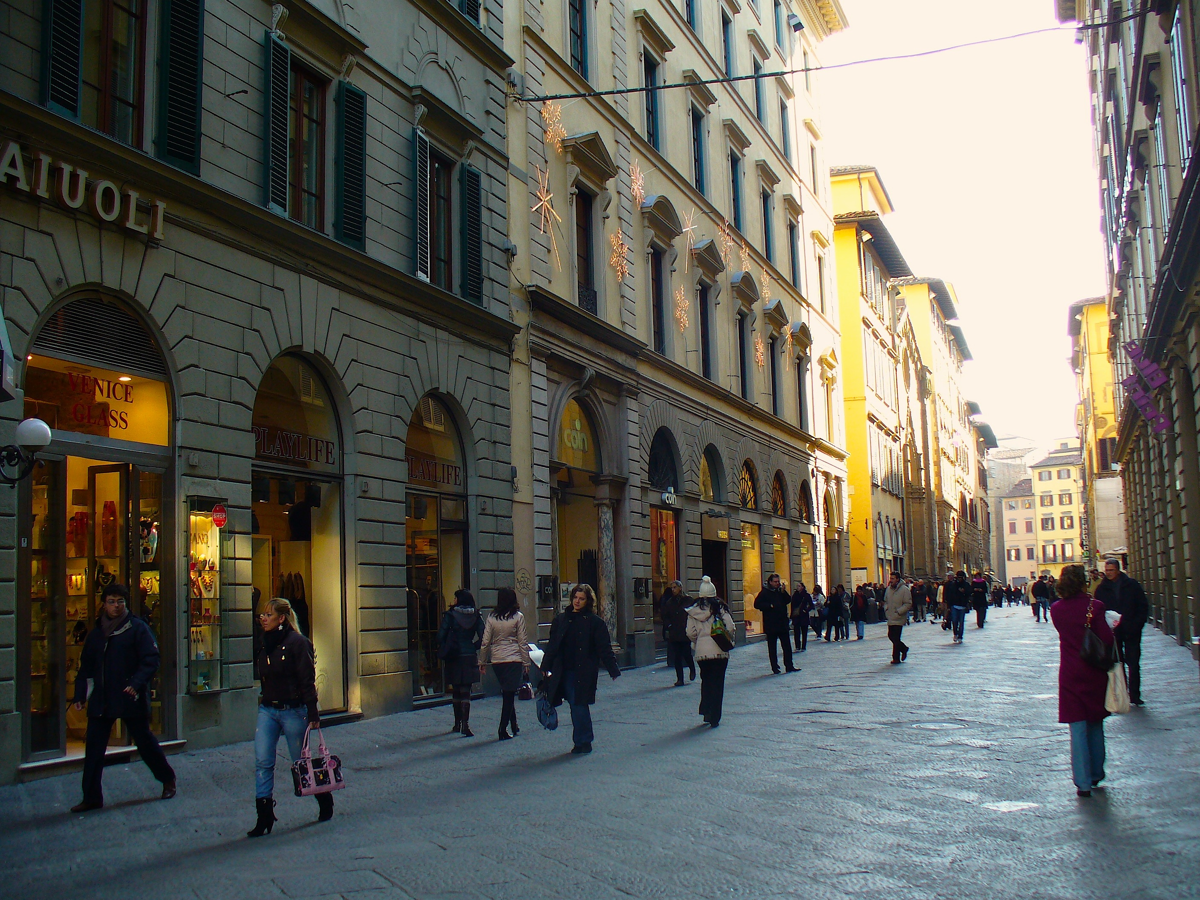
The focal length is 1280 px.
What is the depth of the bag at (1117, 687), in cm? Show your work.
Edges: (1117, 662), (1117, 713)
True span ≈ 37.8 cm
Apparent span = 713 - 662 = 51 px
Depth = focal length · true span / apparent span = 1280 · 37.8 / 51 = 948.7 cm
